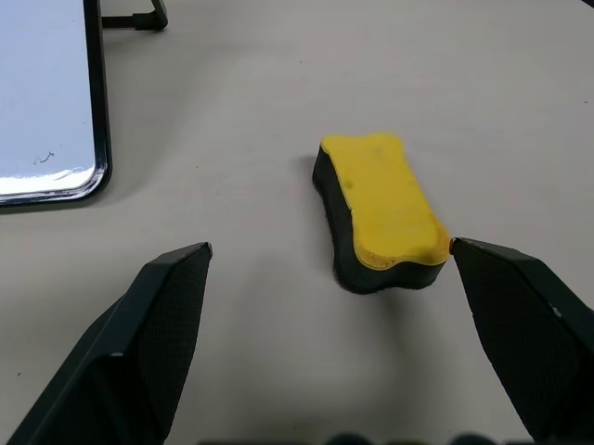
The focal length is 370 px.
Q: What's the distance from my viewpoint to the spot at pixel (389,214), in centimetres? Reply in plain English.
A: The depth of the spot at pixel (389,214) is 13 centimetres.
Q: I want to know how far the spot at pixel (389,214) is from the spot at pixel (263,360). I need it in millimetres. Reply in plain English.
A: Straight-line distance, the spot at pixel (389,214) to the spot at pixel (263,360): 63 millimetres.
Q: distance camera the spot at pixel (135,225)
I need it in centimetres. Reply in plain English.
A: The spot at pixel (135,225) appears at a camera distance of 14 centimetres.
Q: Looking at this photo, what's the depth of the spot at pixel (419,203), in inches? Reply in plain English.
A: From where the picture was taken, the spot at pixel (419,203) is about 5 inches away.
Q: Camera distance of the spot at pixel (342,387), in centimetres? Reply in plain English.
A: The distance from the camera to the spot at pixel (342,387) is 11 centimetres.
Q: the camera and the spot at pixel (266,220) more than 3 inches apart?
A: Yes.
